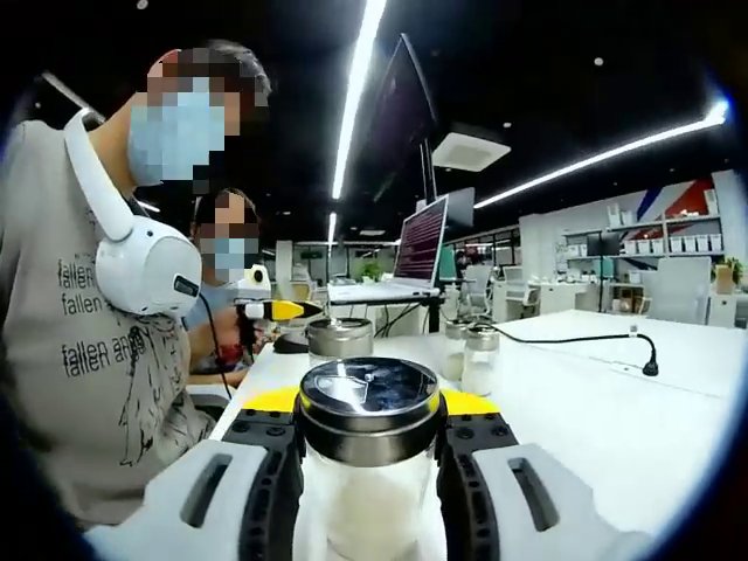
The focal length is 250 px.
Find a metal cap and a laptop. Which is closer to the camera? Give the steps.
Metal cap: pixel (338, 337), depth ≈ 18.4 cm
Laptop: pixel (417, 253), depth ≈ 72.2 cm
Compare the depths: 18.4 < 72.2
Closer: metal cap
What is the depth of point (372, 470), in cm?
7.4
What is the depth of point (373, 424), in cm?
7.0
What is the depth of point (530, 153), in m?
2.679
